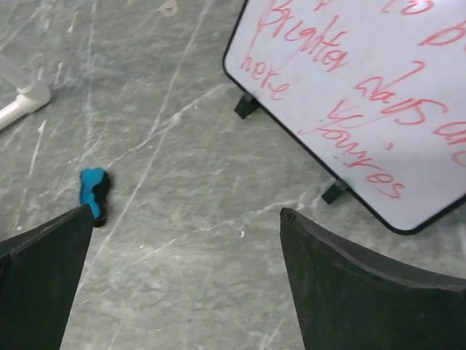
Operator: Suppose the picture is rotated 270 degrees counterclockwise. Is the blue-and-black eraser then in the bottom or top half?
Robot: Top
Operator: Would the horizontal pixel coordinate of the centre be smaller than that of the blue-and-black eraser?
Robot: No
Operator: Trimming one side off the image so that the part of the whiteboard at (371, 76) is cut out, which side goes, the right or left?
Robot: Right
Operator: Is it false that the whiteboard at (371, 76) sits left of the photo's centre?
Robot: Yes
